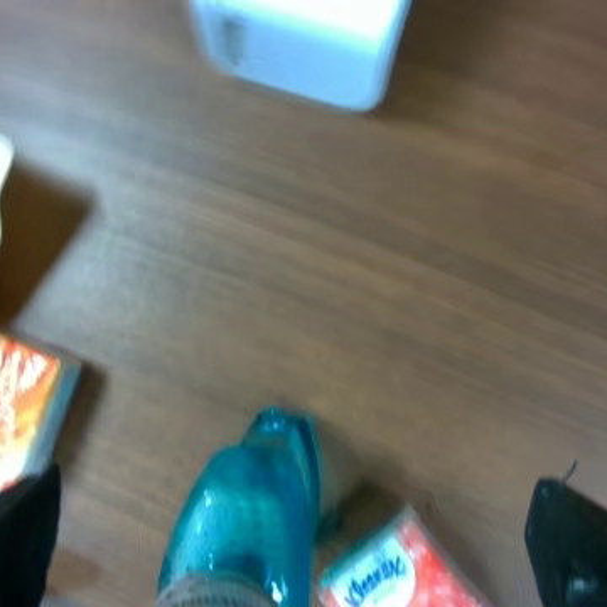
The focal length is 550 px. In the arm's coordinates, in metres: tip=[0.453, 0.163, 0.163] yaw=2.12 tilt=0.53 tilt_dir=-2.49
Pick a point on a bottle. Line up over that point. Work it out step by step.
Bottle: pixel (255, 516)
Going straight down, the gripper lands at: (313, 407)
Offset right in the picture: about -0.011 m
Offset up in the picture: about -0.013 m
Picture right, in the arm's axes = (cos(yaw), sin(yaw)) = (cos(2.12), sin(2.12)) = (-0.522, 0.853)
Picture up, in the arm's axes = (-sin(yaw), cos(yaw)) = (-0.853, -0.522)
Move = offset right * picture right + offset up * picture up = -0.011 * (-0.522, 0.853) + (-0.013) * (-0.853, -0.522) = (0.017, -0.003) m
Target = tip + move = (0.453, 0.163) + (0.017, -0.003) = (0.470, 0.160) m
Length of the move = sqrt(0.017^2 + (-0.003)^2) = 0.017 m
Lined up before moving (within 0.02 m)? 0.017 < 0.02, so yes
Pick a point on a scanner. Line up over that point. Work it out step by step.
Scanner: pixel (300, 41)
Going straight down, the gripper lands at: (313, 407)
Offset right in the picture: about -0.005 m
Offset up in the picture: about 0.158 m
Picture right, in the arm's axes = (cos(yaw), sin(yaw)) = (cos(2.12), sin(2.12)) = (-0.522, 0.853)
Picture up, in the arm's axes = (-sin(yaw), cos(yaw)) = (-0.853, -0.522)
Move = offset right * picture right + offset up * picture up = -0.005 * (-0.522, 0.853) + 0.158 * (-0.853, -0.522) = (-0.132, -0.087) m
Target = tip + move = (0.453, 0.163) + (-0.132, -0.087) = (0.321, 0.076) m
Length of the move = sqrt((-0.132)^2 + (-0.087)^2) = 0.158 m
Lined up before moving (within 0.02 m)? 0.158 >= 0.02, so no
